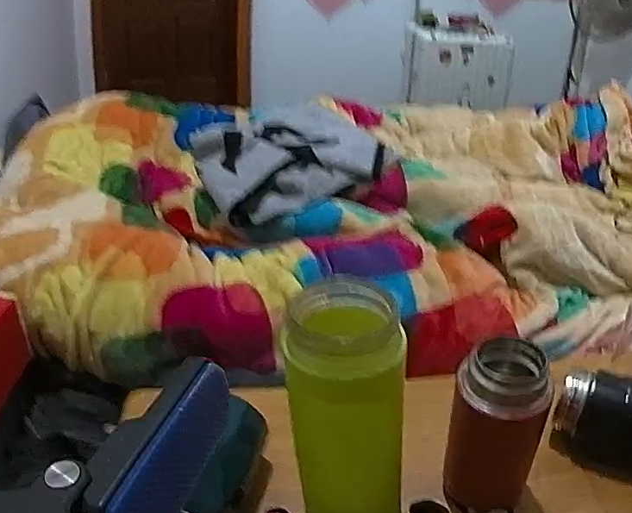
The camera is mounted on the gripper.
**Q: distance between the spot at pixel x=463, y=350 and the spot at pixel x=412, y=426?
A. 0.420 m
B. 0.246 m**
B

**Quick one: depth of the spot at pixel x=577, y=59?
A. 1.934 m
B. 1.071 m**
A

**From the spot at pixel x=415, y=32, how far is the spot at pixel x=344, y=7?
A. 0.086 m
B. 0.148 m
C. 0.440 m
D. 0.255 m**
C

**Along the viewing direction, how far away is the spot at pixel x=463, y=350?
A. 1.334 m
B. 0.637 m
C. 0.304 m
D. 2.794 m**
B

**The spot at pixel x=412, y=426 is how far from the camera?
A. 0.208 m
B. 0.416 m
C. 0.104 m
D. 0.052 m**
B

